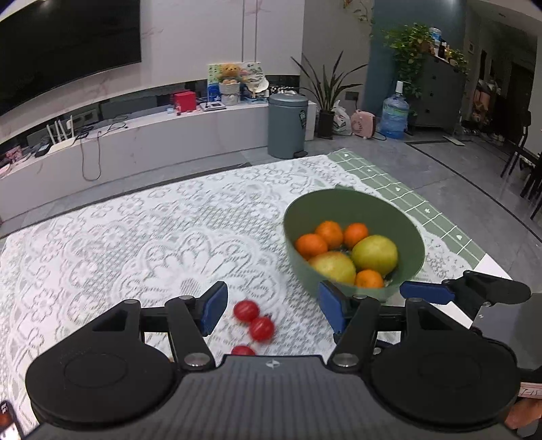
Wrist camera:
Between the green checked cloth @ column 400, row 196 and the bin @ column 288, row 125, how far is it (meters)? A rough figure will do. around 1.1 m
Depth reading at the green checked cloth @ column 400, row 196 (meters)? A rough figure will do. around 0.5 m
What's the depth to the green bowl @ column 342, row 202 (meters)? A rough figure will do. around 0.4 m
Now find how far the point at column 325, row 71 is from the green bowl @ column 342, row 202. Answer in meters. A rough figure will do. around 1.8 m
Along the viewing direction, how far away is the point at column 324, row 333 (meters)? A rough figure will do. around 0.3 m
